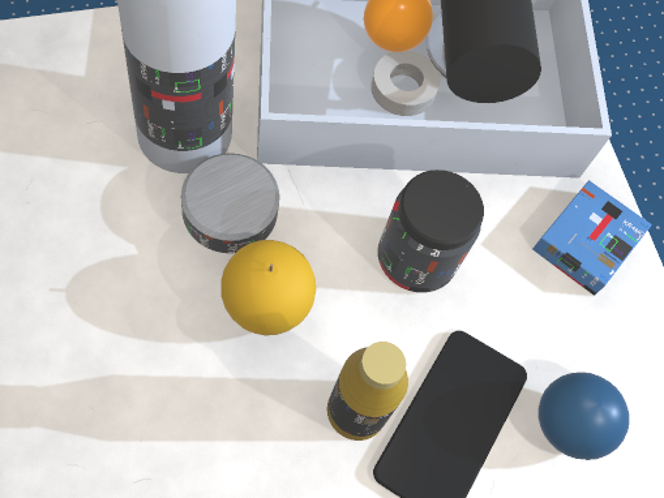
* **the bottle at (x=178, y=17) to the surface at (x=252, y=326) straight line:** 246 mm
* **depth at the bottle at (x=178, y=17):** 602 mm
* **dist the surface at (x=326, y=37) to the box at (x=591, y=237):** 316 mm
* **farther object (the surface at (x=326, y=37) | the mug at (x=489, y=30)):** The surface at (x=326, y=37)
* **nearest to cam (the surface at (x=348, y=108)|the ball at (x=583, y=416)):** The ball at (x=583, y=416)
